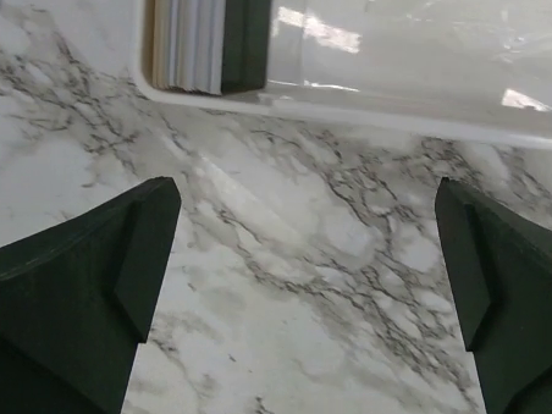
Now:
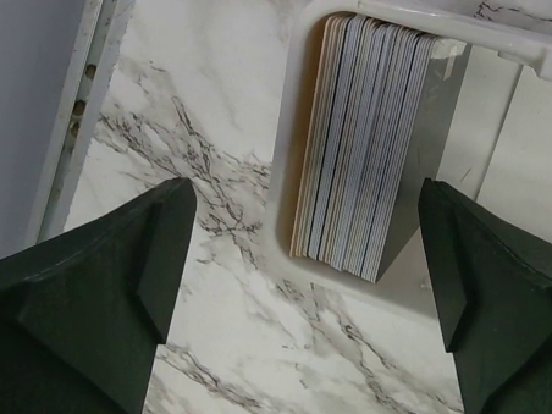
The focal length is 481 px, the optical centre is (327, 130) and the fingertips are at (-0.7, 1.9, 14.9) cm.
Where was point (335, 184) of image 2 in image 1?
[180, 22]
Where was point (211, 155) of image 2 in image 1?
[90, 78]
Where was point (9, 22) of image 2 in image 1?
out of view
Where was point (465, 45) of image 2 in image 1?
out of view
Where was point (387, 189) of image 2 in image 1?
[218, 21]
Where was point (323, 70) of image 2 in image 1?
out of view
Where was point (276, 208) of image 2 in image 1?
[139, 47]
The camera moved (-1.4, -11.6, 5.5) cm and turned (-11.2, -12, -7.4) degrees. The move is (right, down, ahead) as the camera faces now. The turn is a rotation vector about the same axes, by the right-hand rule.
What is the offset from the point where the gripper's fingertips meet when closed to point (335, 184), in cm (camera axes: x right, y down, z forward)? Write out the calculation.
Match in image 1: (180, 22)
Lens distortion: small
Corrected for the turn = (180, 22) rotated by (11.2, 12, 7.4) degrees = (300, -89)
Disparity in y = -89 - 184 = -273 px
Pixels from centre = -89 - 130 = -219 px
Depth = (focal length × move down - pixels from centre × move ahead) / disparity = (481 × (-11.6) - (-219) × 5.5) / (-273) = (-5579.6 - (-1204.5)) / (-273) = -4375.1 / (-273) = 16.0 cm
Right of the camera = (x - centre x) × depth / focal length = (335 - 327) × 16.0 / 481 = 0.3 cm
Down from the camera = (y - centre y) × depth / focal length = (184 - 130) × 16.0 / 481 = 1.8 cm
From the fingertips = (right, down, depth) - fingertips = (0.3, 1.8, 16.0) - (-0.7, 1.9, 14.9) = (1.0, -0.1, 1.1) cm
Would the fingertips close on that exact spot? maybe
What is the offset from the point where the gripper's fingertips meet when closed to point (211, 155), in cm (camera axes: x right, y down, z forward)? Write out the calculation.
Match in image 1: (90, 78)
Lens distortion: small
Corrected for the turn = (90, 78) rotated by (11.2, 12, 7.4) degrees = (212, -36)
Disparity in y = -36 - 155 = -191 px
Pixels from centre = -36 - 130 = -166 px
Depth = (focal length × move down - pixels from centre × move ahead) / disparity = (481 × (-11.6) - (-166) × 5.5) / (-191) = (-5579.6 - (-913)) / (-191) = -4666.6 / (-191) = 24.4 cm
Right of the camera = (x - centre x) × depth / focal length = (211 - 327) × 24.4 / 481 = -5.9 cm
Down from the camera = (y - centre y) × depth / focal length = (155 - 130) × 24.4 / 481 = 1.3 cm
From the fingertips = (right, down, depth) - fingertips = (-5.9, 1.3, 24.4) - (-0.7, 1.9, 14.9) = (-5.2, -0.6, 9.5) cm
Would the fingertips close on that exact spot? no
